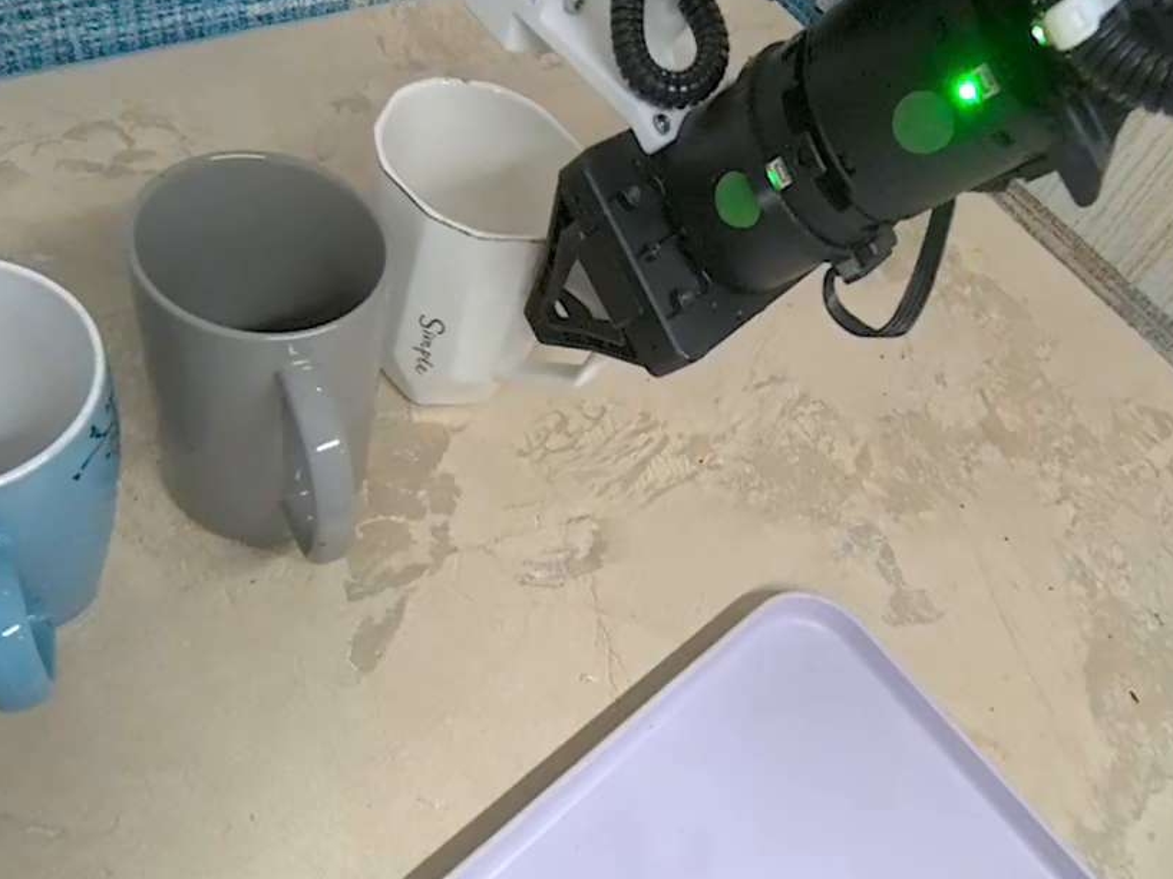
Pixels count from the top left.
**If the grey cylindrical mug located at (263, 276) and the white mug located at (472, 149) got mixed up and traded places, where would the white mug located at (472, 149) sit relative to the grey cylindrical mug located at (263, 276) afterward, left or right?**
Left.

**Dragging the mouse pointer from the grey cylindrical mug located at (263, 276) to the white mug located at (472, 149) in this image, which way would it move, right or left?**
Right.

